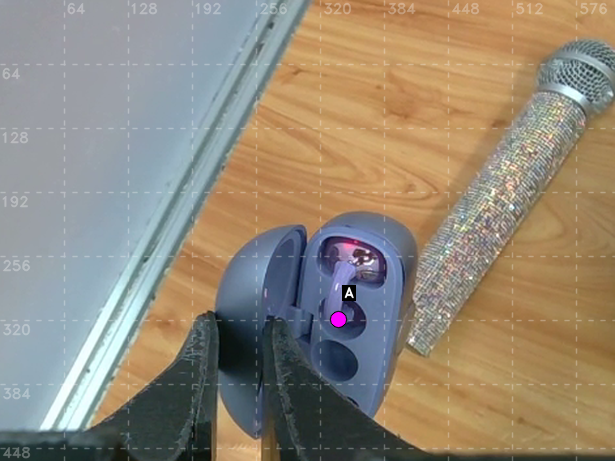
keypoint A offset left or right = 2.4 centimeters to the right
